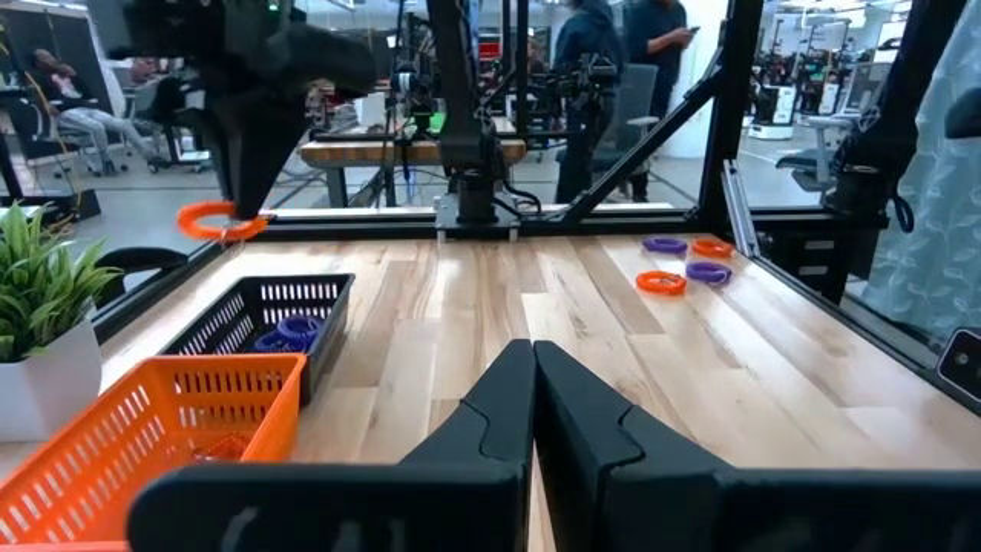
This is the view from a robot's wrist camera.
Prompt: how far till the fingertips are even with the black basket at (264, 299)
In millimeters, please.
Response: 354 mm

Prompt: I need to line up with the black basket. How far sideways, in millimeters?
Response: 238 mm to the left

